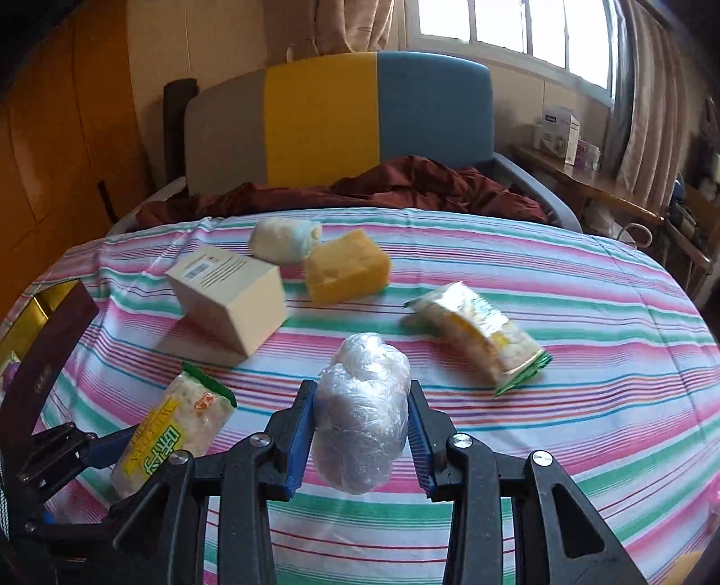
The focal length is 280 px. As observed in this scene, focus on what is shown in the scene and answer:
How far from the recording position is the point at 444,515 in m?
0.111

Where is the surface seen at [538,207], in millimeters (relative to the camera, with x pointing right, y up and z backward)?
(368, 220, -445)

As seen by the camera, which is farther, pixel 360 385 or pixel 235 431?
pixel 235 431

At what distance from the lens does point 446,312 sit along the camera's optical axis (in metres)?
0.192

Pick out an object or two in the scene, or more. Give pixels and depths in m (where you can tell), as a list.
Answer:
- dark box (50, 356)
- yellow sponge-like block (347, 270): 0.219 m
- cream carton (230, 293): 0.168 m

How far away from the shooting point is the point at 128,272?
298 mm

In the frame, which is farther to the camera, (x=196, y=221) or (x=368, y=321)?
(x=196, y=221)

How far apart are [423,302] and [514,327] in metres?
0.072

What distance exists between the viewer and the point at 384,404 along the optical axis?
0.321ft

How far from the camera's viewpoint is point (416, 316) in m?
0.218

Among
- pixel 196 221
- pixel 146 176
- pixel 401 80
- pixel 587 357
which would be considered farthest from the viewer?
pixel 146 176

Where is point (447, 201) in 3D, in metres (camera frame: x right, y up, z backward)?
(0.173, 0.221, -0.487)

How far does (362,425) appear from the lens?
9.2 centimetres

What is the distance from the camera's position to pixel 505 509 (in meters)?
0.106

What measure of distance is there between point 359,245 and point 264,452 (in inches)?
7.68

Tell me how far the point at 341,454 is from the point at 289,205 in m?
0.383

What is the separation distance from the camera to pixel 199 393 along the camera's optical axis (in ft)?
0.445

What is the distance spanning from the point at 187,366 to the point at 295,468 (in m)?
0.117
